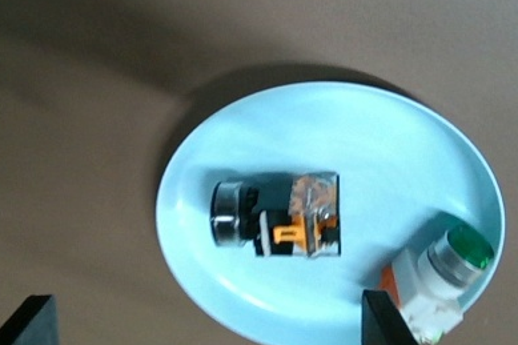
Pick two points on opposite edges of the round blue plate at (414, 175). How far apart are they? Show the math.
Physical size ≈ 18.2 cm
Opposite edges: (177, 279), (477, 150)
Apparent size = √((477 − 177)² + (279 − 150)²) = 327 px
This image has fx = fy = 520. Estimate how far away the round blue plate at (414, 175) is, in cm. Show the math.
Distance = focal length × physical size / apparent size = 520 × 18.2 / 327 = 28.9 cm
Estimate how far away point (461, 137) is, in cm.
24.4
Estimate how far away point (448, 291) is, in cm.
26.5
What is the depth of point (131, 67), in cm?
26.7
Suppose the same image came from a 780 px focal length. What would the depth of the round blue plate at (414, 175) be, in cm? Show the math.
Distance = focal length × physical size / apparent size = 780 × 18.2 / 327 = 43.4 cm
